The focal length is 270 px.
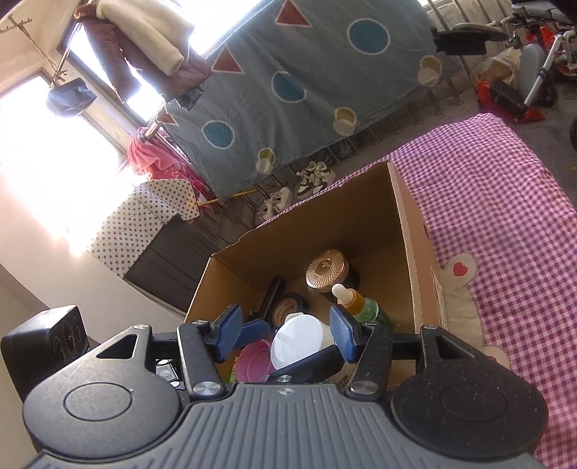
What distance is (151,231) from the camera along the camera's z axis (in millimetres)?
1152

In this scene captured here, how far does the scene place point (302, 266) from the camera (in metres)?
0.39

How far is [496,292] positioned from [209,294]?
36.4 centimetres

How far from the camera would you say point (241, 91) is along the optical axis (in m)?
1.33

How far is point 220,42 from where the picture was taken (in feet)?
3.70

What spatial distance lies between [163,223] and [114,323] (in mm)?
539

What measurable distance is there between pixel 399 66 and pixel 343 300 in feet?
4.56

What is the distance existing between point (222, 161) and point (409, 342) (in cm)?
177.7

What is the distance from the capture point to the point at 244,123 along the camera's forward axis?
4.858 ft

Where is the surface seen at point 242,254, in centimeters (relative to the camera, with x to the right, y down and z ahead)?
(-6.5, 1.2, 40.1)

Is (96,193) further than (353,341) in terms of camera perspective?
Yes

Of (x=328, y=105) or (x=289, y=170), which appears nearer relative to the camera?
(x=328, y=105)

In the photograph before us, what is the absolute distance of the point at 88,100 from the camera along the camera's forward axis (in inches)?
46.25

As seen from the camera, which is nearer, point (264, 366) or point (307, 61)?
point (264, 366)

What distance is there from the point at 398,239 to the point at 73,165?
6.842 feet

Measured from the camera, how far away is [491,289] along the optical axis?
0.656ft

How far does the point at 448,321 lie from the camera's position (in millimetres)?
218

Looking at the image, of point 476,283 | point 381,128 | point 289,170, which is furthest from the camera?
point 289,170

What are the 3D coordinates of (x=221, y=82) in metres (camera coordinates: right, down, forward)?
(-0.367, -0.936, 1.304)

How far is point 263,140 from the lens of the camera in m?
1.55

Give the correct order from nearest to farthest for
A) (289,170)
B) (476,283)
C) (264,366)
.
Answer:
(476,283)
(264,366)
(289,170)

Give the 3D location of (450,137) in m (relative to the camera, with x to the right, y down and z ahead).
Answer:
(0.264, -0.174, 0.348)

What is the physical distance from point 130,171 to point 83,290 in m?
1.25
